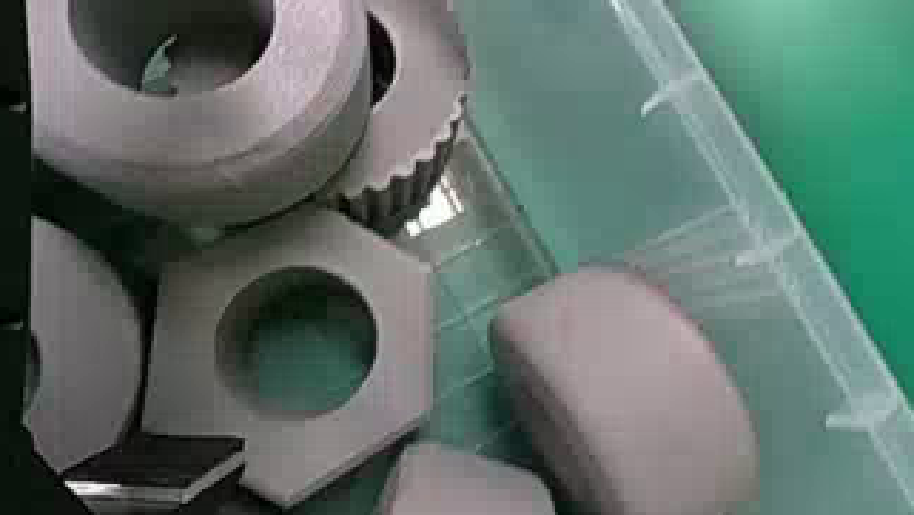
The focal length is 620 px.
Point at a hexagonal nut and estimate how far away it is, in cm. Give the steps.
Pixel: (306, 445)
Endpoints: (163, 275), (416, 423)
Apparent size = sqrt((416 - 163)**2 + (423 - 275)**2) = 293 px
True size ~ 9.3 cm
Distance = focal length * true size / apparent size = 620 * 9.3 / 293 = 19.7 cm
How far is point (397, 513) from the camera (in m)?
0.167
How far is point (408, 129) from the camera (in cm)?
22.2
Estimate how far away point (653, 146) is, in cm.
17.3
